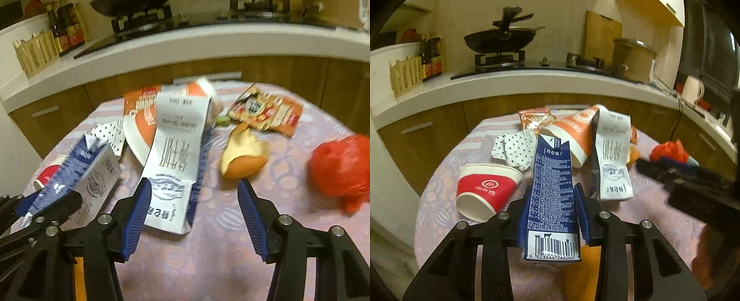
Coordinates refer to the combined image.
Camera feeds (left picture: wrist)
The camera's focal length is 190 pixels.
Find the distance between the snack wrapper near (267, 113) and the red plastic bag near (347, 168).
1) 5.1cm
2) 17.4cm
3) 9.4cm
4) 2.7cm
2
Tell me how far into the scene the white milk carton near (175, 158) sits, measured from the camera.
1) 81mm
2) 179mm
2
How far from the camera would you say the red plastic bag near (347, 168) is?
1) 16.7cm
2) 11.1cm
2
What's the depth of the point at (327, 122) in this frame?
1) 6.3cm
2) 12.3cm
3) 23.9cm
3
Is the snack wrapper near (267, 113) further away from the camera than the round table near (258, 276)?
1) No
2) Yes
2
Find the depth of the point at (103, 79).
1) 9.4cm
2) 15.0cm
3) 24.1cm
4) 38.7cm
4
